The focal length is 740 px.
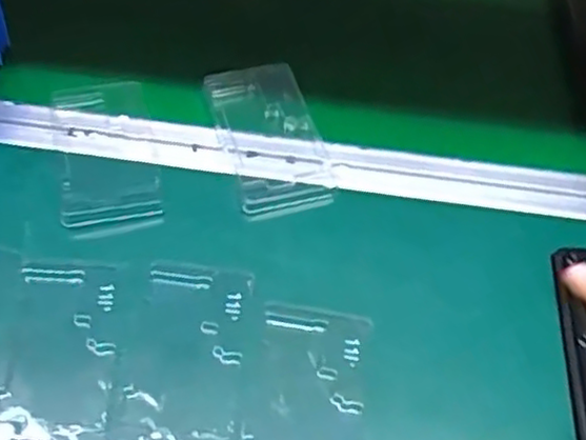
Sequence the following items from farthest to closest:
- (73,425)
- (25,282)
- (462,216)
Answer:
(462,216)
(25,282)
(73,425)

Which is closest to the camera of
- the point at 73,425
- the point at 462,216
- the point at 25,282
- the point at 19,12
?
the point at 73,425

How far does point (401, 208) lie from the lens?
54.7 cm

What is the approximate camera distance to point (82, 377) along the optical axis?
17.81 inches

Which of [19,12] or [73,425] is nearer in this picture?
[73,425]

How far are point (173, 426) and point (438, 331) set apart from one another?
182mm

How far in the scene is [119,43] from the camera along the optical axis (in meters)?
0.79

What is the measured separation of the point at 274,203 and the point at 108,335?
14.8 cm

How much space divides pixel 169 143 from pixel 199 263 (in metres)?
0.11

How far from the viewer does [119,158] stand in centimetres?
55.2

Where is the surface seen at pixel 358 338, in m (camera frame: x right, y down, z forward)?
(0.042, 0.076, 0.479)

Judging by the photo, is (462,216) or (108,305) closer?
(108,305)

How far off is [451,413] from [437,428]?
0.01 meters

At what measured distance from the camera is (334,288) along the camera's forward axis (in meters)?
0.50

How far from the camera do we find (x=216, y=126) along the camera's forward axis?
57.8cm

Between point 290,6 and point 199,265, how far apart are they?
327 mm

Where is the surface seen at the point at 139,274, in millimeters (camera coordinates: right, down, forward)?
(-103, 36, 491)

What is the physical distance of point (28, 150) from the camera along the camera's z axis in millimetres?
548

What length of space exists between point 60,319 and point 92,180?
0.359 ft

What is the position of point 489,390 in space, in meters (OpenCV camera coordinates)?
(0.124, 0.107, 0.470)

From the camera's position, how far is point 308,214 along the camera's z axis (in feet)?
1.74

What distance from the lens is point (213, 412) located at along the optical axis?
44.5 cm

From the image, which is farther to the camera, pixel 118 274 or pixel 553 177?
pixel 553 177
